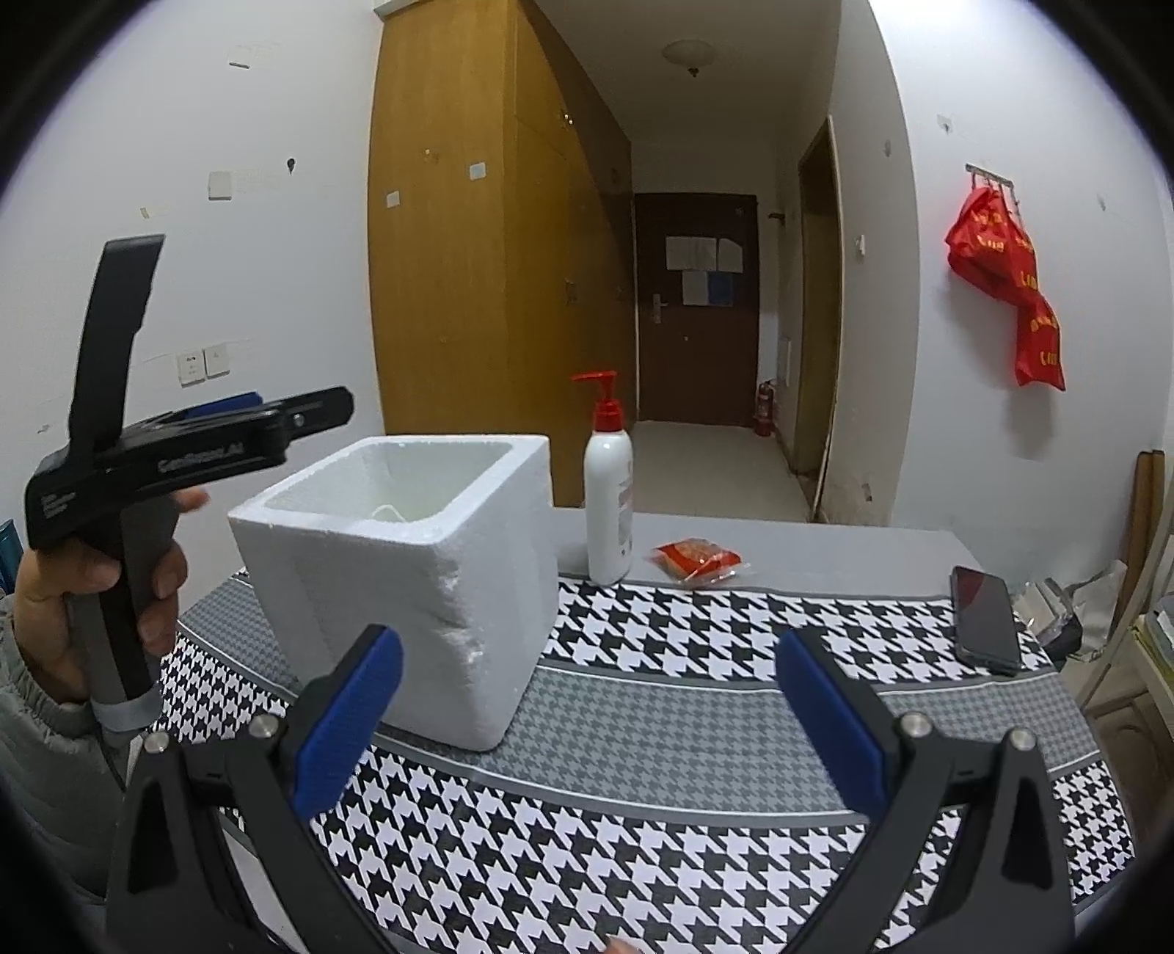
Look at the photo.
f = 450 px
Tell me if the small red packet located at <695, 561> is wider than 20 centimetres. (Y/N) N
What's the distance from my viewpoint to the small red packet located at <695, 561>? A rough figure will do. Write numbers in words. forty-three centimetres
